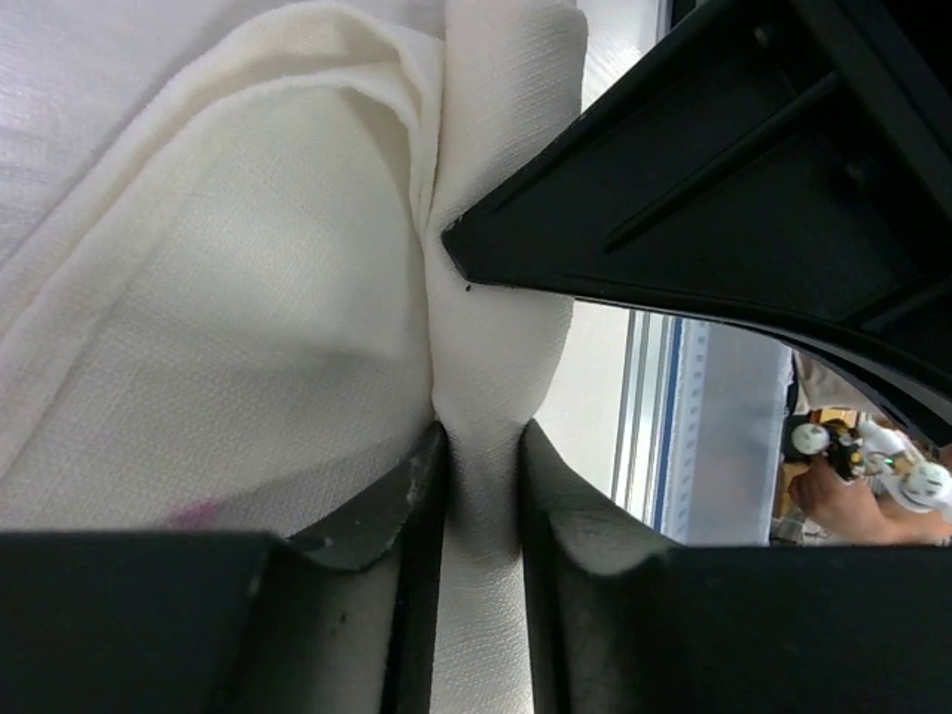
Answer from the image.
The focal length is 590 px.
### What distance separates the cloth at 240,316 from the camera? Give it in millimetres. Roughly is fine. Say it as you would aloud.
One hundred four millimetres

